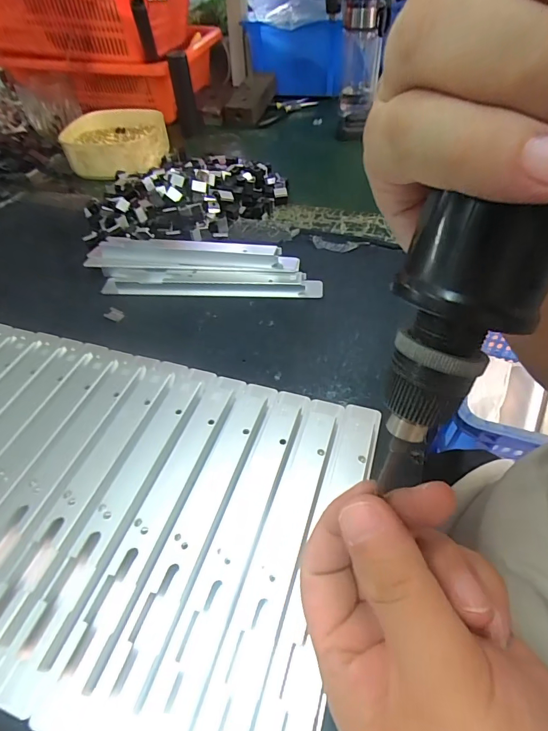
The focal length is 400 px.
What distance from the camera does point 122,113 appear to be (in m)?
0.630

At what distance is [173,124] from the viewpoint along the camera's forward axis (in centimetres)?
70.6

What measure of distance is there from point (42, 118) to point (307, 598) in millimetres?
796

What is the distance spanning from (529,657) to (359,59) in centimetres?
93.7

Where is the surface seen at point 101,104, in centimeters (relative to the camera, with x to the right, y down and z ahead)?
(-30.7, -46.3, 70.9)

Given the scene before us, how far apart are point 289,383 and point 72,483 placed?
0.163m

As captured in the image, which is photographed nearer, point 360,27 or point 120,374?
point 120,374

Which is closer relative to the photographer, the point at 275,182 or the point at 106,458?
the point at 106,458

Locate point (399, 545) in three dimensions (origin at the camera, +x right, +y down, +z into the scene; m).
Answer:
(0.043, 0.062, 0.138)

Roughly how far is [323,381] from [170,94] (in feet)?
2.031

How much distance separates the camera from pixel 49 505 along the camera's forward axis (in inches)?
9.57

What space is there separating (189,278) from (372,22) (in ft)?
1.778

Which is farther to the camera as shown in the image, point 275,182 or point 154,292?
point 275,182

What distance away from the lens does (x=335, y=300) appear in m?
0.380

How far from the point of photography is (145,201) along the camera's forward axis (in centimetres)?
46.1

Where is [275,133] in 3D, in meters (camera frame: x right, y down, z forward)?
(0.002, -0.395, 0.682)

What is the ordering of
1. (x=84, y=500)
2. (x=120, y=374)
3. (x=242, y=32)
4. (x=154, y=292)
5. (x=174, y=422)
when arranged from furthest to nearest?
(x=242, y=32), (x=154, y=292), (x=120, y=374), (x=174, y=422), (x=84, y=500)

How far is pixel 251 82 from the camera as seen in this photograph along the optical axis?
724 millimetres

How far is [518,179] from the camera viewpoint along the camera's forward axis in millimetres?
84

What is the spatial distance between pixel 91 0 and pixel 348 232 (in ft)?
1.740

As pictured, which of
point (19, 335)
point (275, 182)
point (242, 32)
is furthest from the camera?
point (242, 32)

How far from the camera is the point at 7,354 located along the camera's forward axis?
33.2cm

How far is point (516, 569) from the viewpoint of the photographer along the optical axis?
0.696ft
